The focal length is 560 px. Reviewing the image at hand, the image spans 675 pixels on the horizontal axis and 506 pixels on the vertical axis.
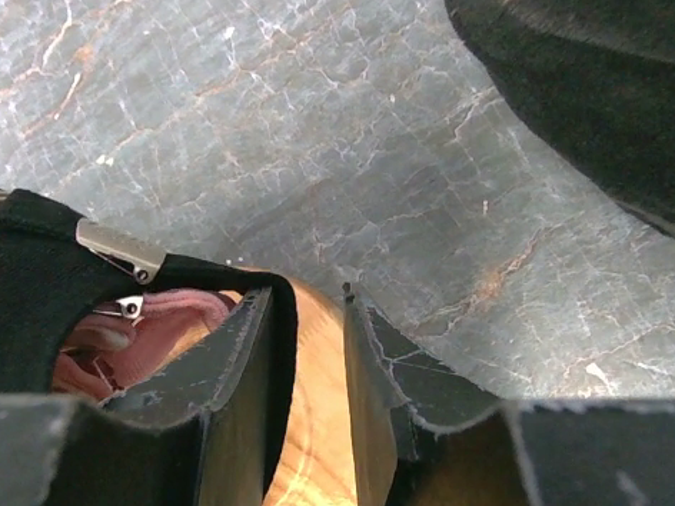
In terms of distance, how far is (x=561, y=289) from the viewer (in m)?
0.25

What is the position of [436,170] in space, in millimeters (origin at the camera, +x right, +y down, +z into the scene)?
(48, -40, 271)

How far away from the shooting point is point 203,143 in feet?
1.03

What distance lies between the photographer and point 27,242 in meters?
0.14

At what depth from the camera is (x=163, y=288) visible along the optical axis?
0.15m

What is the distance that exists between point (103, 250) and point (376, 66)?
19.1 cm

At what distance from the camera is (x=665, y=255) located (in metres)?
0.24

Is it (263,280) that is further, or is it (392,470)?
(263,280)

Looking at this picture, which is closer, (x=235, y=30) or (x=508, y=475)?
(x=508, y=475)

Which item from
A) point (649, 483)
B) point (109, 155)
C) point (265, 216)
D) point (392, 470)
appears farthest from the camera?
point (109, 155)

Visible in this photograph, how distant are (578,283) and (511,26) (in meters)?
0.14

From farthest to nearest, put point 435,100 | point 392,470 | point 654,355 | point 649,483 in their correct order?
point 435,100, point 654,355, point 392,470, point 649,483

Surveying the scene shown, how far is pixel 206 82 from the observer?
316 millimetres

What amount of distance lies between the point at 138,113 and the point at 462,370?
235 millimetres

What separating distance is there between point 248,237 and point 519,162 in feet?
0.47

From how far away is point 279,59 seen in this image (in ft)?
0.99

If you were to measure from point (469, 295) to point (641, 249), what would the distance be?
0.07 meters

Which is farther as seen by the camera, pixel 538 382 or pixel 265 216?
pixel 265 216

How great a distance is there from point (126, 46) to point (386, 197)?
0.635ft

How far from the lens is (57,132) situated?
348 millimetres

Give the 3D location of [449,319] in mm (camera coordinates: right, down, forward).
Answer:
(52, 31, 264)

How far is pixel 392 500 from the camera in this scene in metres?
0.06

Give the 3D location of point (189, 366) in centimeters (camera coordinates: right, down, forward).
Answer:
(-2.4, 1.8, 9.0)
